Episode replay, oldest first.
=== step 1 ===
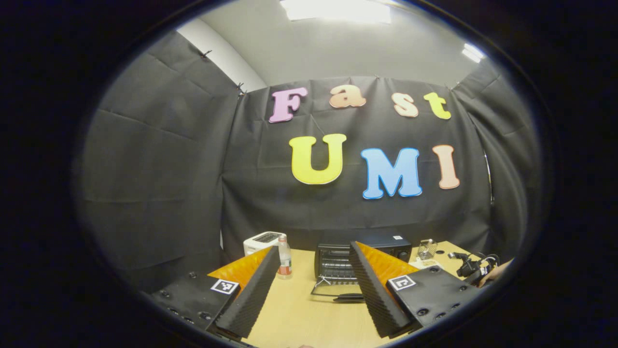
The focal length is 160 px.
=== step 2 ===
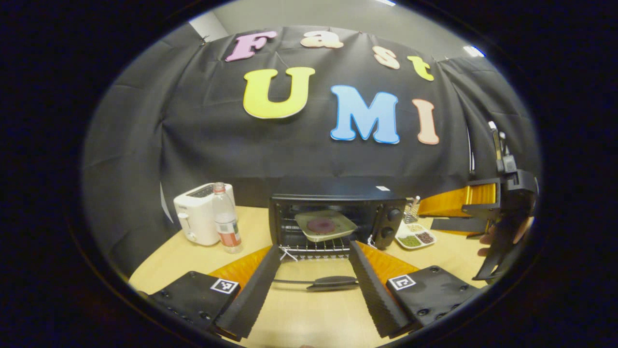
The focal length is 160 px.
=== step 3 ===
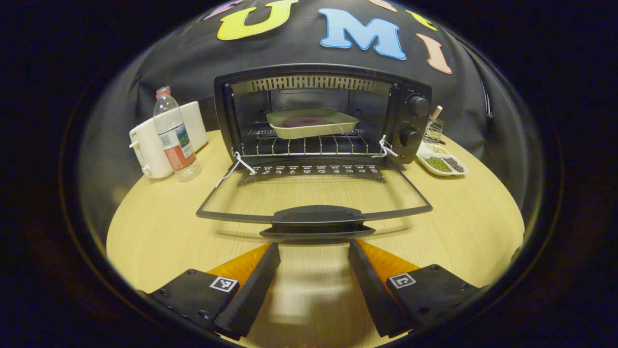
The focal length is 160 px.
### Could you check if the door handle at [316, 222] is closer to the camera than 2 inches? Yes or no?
no

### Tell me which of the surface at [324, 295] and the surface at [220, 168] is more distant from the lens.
the surface at [220, 168]

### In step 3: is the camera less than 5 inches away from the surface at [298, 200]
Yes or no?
no

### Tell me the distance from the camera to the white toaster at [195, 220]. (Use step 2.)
13 inches

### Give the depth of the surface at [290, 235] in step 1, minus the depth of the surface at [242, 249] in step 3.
28 inches

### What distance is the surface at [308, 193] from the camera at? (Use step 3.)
9 inches

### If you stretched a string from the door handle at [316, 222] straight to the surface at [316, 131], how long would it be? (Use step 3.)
7 inches

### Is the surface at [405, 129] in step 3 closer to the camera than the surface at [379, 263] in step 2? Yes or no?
no

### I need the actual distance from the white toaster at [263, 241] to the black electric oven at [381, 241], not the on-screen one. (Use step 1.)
19 inches

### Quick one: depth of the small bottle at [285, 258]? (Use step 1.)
20 inches

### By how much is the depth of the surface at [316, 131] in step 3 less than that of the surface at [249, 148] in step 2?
16 inches

